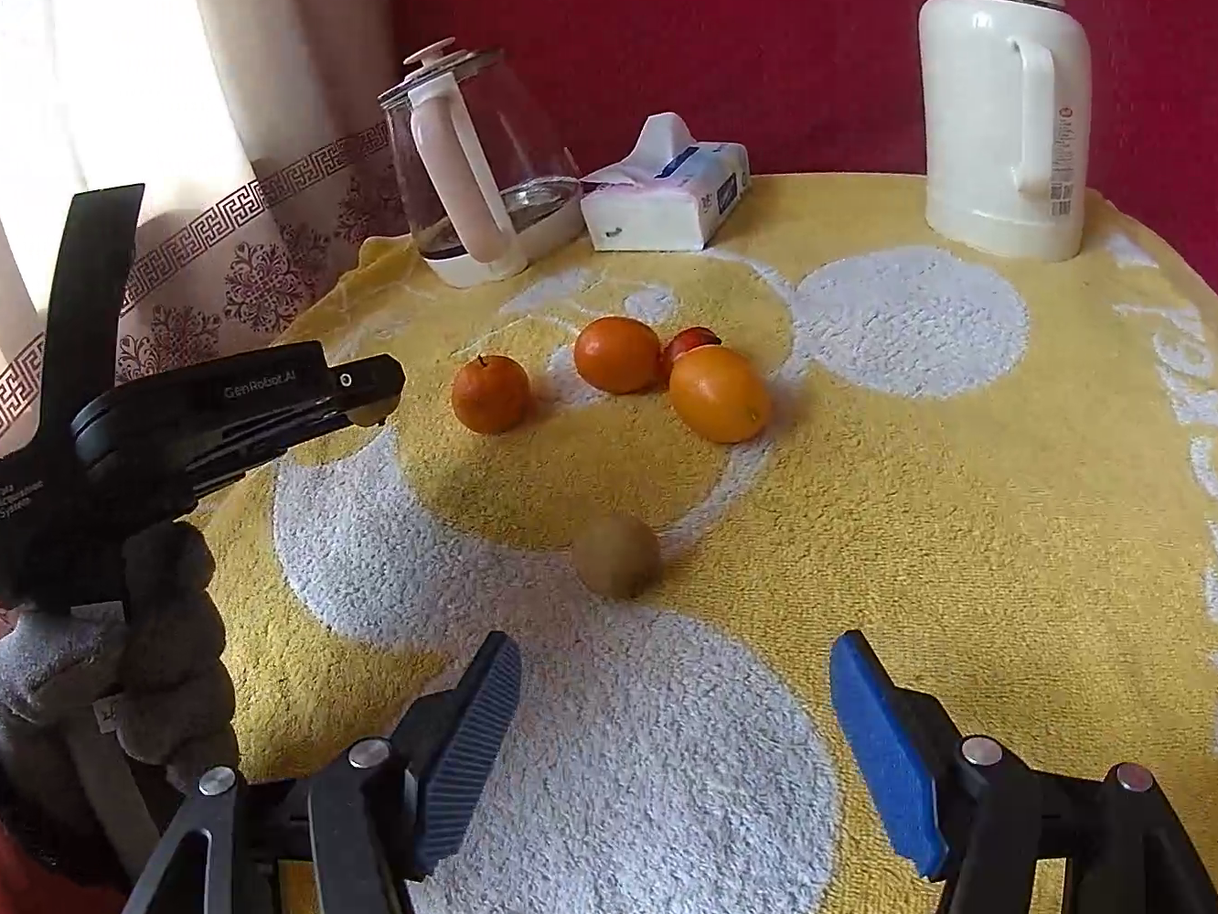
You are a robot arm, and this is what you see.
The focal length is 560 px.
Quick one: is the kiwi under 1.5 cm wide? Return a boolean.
false

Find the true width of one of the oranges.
approx. 4.6 cm

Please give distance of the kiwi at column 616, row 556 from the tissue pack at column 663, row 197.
approx. 27.8 cm

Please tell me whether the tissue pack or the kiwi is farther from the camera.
the tissue pack

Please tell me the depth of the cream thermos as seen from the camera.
approx. 22.2 cm

